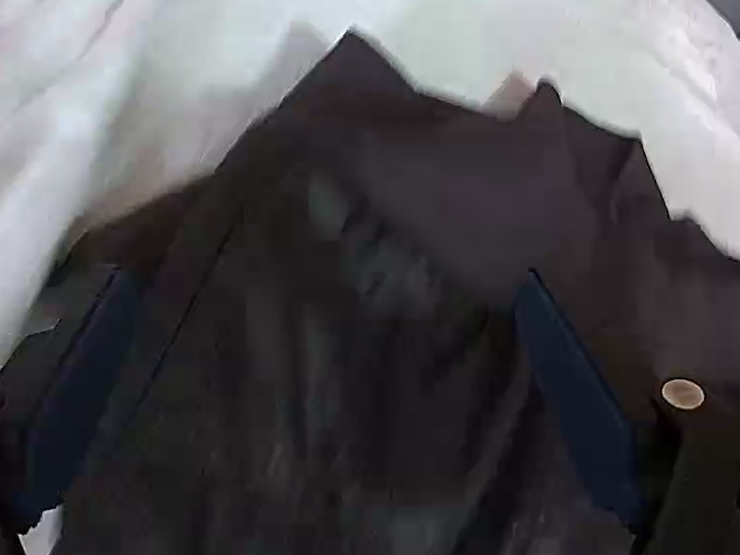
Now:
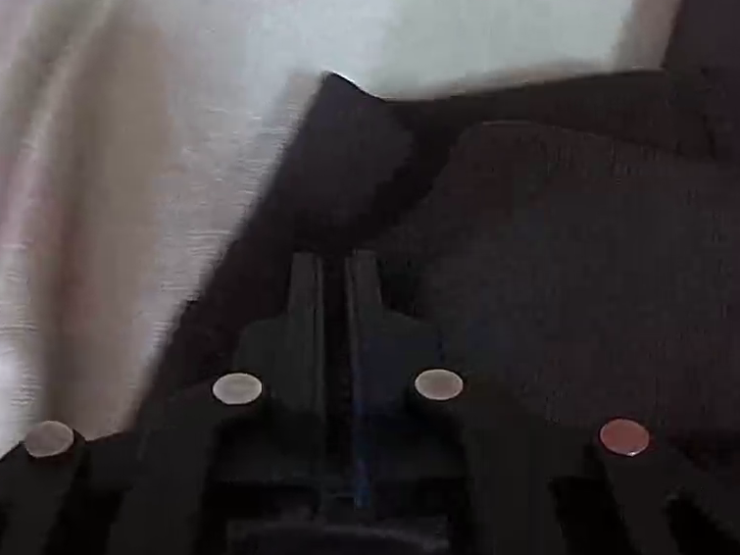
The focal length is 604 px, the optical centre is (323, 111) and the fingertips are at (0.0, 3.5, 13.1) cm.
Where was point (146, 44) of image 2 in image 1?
out of view
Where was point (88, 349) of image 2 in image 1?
[140, 138]
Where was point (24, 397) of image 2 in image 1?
[91, 155]
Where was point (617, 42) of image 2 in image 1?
[487, 100]
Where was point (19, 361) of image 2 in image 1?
[98, 125]
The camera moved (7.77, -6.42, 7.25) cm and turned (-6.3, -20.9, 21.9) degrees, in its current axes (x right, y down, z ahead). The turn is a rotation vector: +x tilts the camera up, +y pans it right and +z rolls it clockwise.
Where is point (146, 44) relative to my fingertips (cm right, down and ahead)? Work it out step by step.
Same point in image 1: out of view, so can't triangulate
Depth by eye ≈ 19.4 cm
Right of the camera ≈ -5.9 cm
Down from the camera ≈ -2.2 cm
Offset = (right, down, depth) - fingertips = (-5.9, -2.2, 19.4) - (0.0, 3.5, 13.1) = (-5.9, -5.7, 6.3) cm
Is that point where the fingertips would close? no
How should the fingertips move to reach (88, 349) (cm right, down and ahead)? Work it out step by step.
Same point in image 1: (140, 138)
Lens distortion: significant, but it mostly cancels in the depth
Without the rotation = (140, 138) rotated by (6.3, 20.9, -21.9) degrees = (371, 95)
Shift in x = 371 - 88 = 283 px
Pixels from centre = 371 - 323 = 48 px
Depth = (focal length × move right - pixels from centre × move ahead) / shift = (604 × 7.77 - 48 × 7.25) / 283 = (4693.08 - 348) / 283 = 4345.08 / 283 = 15.4 cm
Right of the camera ≈ -6.7 cm
Down from the camera ≈ 6.8 cm
Offset = (right, down, depth) - fingertips = (-6.7, 6.8, 15.4) - (0.0, 3.5, 13.1) = (-6.7, 3.3, 2.3) cm
Is that point where the fingertips would close? no
